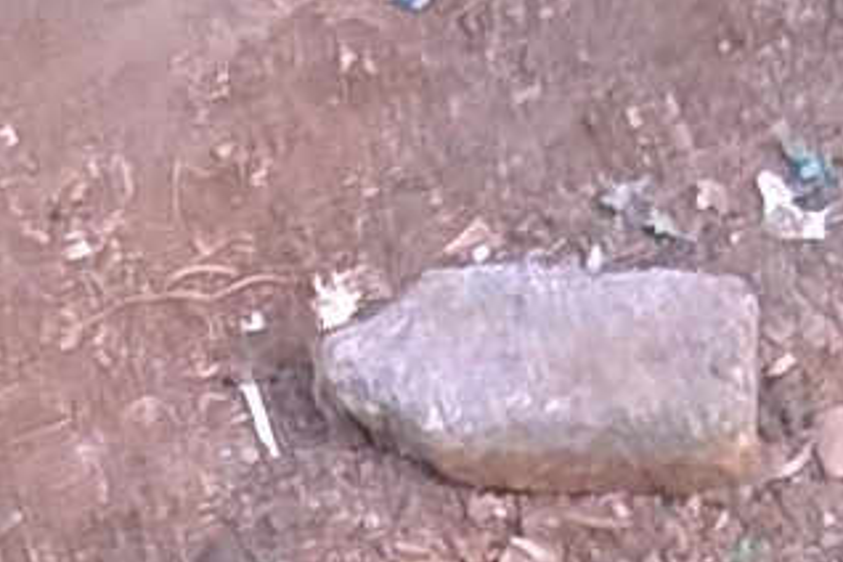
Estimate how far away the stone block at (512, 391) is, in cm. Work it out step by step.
Edges: (314, 377), (760, 377)
True size: about 21.3 cm
Size in the image = 760 - 314 = 446 px
Focal length: about 1520 px
Depth = focal length * true size / size in the image = 1520 * 21.3 / 446 = 72.6 cm
